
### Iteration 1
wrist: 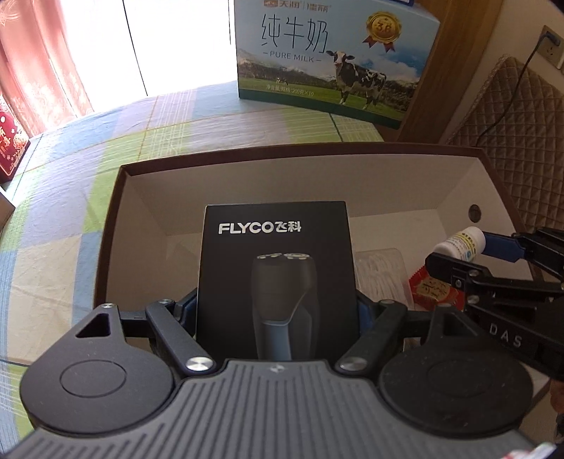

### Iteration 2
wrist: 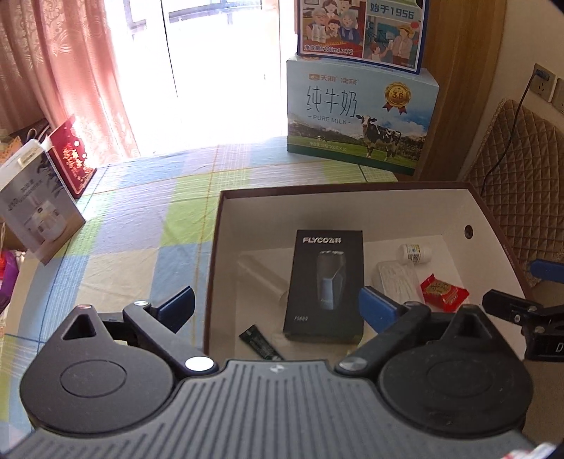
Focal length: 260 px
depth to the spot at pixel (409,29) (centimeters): 30.9
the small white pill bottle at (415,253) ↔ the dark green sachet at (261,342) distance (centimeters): 24.0
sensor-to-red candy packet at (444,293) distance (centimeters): 27.4
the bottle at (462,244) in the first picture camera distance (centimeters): 15.2
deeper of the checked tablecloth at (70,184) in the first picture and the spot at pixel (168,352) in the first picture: checked tablecloth at (70,184) in the first picture
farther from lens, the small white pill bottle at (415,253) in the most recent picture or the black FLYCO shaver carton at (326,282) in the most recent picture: small white pill bottle
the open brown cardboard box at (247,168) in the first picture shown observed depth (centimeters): 19.6
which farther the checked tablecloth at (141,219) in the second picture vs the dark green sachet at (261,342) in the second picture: checked tablecloth
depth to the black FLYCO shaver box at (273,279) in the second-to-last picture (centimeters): 11.8
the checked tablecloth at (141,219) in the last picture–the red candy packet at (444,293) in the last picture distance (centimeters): 48.9
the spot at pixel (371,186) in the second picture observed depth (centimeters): 29.7
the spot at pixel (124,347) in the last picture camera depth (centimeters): 6.1
